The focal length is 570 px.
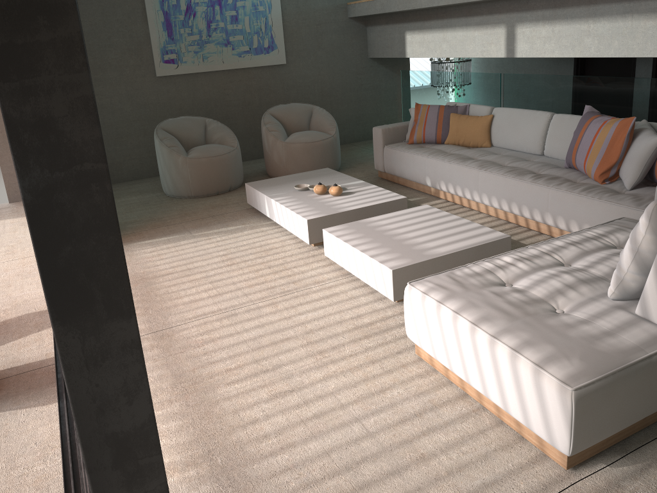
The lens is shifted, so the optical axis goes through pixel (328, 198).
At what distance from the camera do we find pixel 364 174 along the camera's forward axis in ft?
21.3

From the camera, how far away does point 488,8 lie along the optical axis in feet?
19.4

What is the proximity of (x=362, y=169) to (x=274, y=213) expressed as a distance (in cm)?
210

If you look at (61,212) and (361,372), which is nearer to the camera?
(61,212)

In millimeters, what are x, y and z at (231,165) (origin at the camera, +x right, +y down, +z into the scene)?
(-1054, -364, 6146)

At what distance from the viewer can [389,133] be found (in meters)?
6.02

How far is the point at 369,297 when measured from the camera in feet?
11.4

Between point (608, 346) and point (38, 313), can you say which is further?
point (38, 313)

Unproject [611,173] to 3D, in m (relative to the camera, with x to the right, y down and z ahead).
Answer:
(2.00, -0.18, 4.02)

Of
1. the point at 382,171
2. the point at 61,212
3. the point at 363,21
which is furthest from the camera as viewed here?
the point at 363,21

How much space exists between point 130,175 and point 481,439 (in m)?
5.88

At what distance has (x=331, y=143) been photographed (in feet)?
21.4

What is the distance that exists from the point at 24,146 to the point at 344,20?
7558 mm

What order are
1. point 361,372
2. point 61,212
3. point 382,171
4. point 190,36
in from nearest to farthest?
1. point 61,212
2. point 361,372
3. point 382,171
4. point 190,36

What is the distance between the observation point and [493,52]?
597 cm

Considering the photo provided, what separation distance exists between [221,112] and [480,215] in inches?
156

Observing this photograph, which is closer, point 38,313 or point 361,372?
point 361,372

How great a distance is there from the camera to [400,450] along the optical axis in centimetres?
219

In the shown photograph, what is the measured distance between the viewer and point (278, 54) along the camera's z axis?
7.57m

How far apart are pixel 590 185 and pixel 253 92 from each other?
4.77 meters

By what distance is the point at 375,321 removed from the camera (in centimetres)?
318

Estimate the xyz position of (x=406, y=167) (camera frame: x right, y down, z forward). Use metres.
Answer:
(0.78, -0.32, 5.66)

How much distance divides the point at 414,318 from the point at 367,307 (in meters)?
0.71
